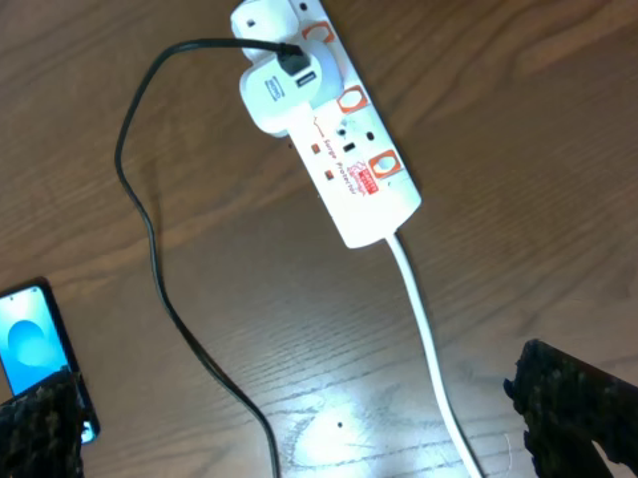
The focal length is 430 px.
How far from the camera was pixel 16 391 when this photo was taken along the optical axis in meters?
0.389

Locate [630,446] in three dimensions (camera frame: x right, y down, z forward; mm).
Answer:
(45, 31, 67)

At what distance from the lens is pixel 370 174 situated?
0.319 m

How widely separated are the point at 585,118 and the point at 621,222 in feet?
0.259

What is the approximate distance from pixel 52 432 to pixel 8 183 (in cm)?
39.2

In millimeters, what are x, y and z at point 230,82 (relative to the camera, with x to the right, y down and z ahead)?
(-73, -129, 349)

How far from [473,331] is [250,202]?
20.4 centimetres

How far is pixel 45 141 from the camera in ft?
1.216

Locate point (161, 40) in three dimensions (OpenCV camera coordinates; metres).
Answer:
(-0.133, -0.168, 0.351)

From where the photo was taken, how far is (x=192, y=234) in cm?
36.4

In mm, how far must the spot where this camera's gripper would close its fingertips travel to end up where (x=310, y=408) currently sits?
291

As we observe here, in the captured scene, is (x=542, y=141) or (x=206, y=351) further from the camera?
(x=206, y=351)

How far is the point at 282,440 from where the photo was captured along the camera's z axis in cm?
37.0

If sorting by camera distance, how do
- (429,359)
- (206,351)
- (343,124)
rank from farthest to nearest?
(206,351), (429,359), (343,124)

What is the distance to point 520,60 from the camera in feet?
1.068

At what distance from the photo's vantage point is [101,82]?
360 millimetres

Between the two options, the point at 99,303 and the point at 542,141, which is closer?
the point at 542,141

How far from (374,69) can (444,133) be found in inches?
2.87

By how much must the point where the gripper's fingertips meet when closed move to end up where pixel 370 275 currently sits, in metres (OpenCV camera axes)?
(0.048, -0.005, 0.254)

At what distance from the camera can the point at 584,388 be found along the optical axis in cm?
7.6

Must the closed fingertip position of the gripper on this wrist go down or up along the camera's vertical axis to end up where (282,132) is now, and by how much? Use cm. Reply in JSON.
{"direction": "up", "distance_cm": 12.0}

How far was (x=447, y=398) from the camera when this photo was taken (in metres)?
0.350

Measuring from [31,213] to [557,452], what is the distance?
1.430ft

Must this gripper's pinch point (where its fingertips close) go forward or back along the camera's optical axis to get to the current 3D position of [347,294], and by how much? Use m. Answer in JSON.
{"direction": "forward", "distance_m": 0.258}

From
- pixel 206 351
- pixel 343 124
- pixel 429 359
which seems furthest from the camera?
pixel 206 351

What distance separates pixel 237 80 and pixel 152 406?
0.980 ft

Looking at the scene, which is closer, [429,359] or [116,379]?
[429,359]
